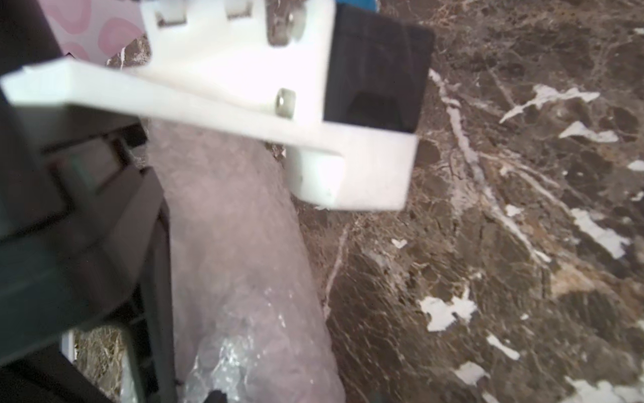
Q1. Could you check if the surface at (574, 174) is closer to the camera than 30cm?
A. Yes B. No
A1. A.

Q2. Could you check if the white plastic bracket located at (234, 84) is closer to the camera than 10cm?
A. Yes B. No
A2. A.

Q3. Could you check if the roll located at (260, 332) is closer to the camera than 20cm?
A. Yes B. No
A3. A.

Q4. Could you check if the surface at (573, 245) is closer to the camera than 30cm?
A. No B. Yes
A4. B.

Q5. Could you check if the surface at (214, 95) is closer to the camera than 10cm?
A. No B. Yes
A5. B.

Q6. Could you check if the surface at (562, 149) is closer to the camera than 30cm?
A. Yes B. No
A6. A.

